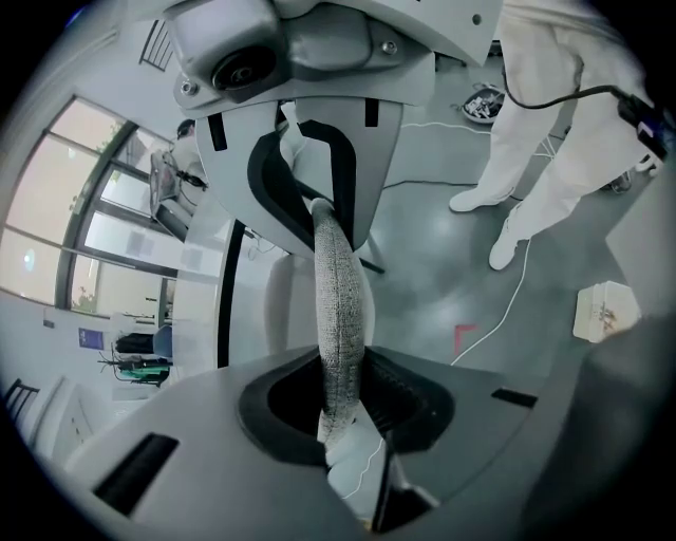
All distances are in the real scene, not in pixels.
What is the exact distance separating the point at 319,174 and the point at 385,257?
983 mm

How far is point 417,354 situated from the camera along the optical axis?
0.702 m

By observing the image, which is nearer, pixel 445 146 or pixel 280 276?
pixel 280 276

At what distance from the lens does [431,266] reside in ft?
2.447

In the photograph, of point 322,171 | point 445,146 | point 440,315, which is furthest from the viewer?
point 322,171

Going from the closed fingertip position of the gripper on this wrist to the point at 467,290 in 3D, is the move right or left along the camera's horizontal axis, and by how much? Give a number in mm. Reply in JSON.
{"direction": "right", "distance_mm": 600}

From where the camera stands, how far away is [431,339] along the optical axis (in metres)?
0.681

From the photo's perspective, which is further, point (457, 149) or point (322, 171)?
point (322, 171)

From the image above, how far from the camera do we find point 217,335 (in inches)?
9.70

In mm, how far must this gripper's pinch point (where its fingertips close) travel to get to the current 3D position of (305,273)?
425

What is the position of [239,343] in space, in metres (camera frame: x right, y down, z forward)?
(-1.059, 0.798, 1.425)

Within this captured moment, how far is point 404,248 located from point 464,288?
371 mm

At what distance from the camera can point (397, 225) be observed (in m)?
0.877

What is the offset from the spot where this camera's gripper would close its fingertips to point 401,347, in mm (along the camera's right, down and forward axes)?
(318, 360, 646)

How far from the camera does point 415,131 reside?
2.969 feet

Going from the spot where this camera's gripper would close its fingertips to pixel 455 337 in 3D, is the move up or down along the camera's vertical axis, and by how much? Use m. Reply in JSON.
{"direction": "down", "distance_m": 0.276}

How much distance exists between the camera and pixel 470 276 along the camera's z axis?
0.640 metres

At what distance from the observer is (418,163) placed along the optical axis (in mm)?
864

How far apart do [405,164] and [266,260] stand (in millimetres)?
1389

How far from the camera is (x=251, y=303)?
1.417m

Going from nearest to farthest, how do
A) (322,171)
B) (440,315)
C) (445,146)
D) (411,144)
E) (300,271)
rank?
(300,271), (440,315), (445,146), (411,144), (322,171)

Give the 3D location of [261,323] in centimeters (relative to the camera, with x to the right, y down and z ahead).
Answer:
(-69.2, 49.1, 128.5)

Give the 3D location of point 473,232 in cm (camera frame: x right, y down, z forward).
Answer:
(67.9, -18.0, 65.7)

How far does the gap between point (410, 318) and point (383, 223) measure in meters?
0.563

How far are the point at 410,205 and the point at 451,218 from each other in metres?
0.245

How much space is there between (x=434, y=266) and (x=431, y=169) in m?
0.617

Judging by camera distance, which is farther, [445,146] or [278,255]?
[278,255]
